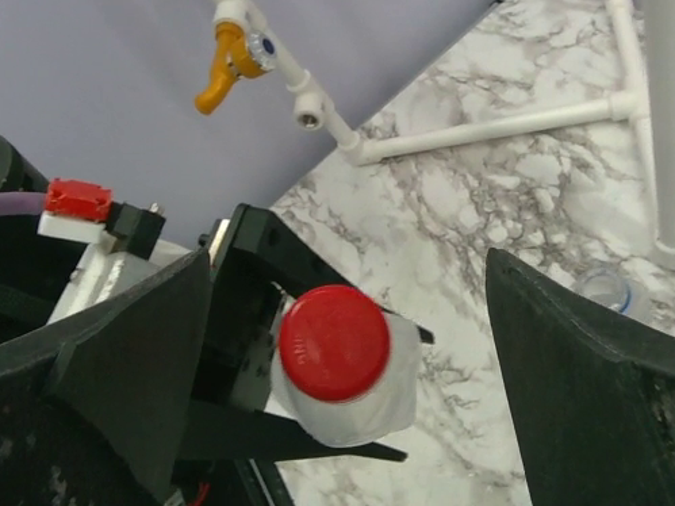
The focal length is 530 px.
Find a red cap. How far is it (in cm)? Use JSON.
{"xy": [333, 338], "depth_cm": 14.2}
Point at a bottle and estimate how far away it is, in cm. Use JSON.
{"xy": [345, 361], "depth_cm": 14.0}
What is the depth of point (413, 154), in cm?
73.9
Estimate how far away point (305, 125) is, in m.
0.650
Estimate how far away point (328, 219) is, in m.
0.745
